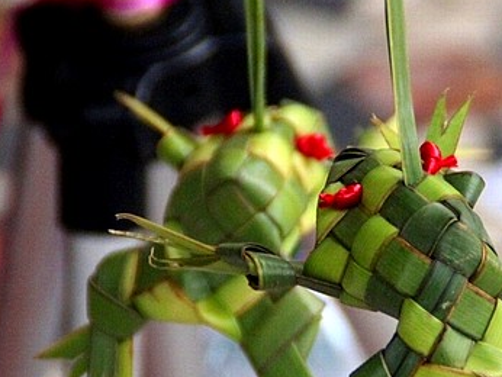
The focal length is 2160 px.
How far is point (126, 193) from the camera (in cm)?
82.4
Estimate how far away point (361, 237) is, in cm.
66.8
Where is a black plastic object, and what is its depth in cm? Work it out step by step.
Pixel: (144, 70)
Opposite edges: (51, 139), (243, 21)
Apparent size = √((243 - 51)² + (139 - 21)²) = 225 px
Actual size ≈ 8.7 cm
Distance from the camera = focal length · actual size / apparent size = 2160 · 8.7 / 225 = 83.5 cm
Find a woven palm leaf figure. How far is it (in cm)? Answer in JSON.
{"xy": [431, 315], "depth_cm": 66.1}
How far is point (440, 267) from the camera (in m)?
0.659
